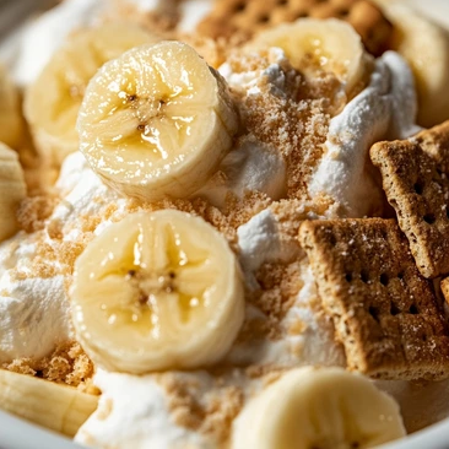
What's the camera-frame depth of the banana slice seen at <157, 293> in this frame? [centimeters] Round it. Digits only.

22

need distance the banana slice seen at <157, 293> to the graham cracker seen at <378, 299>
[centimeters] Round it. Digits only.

4

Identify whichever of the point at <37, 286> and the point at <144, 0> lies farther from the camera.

point at <144, 0>

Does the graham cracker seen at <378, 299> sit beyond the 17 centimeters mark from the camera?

yes

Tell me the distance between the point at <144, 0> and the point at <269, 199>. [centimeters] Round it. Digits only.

9

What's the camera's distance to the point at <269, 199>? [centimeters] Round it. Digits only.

24

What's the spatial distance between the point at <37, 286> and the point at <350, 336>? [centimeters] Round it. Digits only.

6

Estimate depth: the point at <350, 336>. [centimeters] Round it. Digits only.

22

